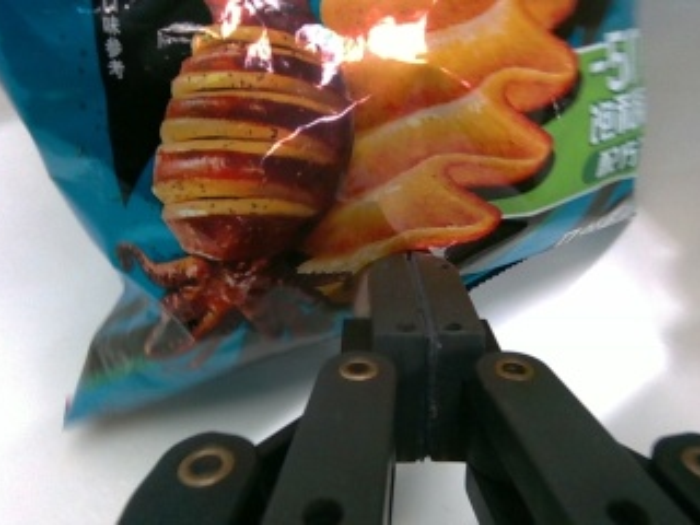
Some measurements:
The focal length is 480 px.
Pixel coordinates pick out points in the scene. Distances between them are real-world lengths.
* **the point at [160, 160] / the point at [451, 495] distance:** 10.6 cm
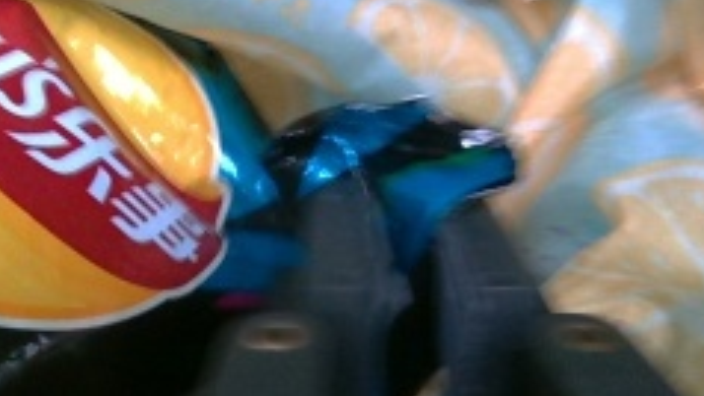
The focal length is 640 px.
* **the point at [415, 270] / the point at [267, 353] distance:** 3.2 cm
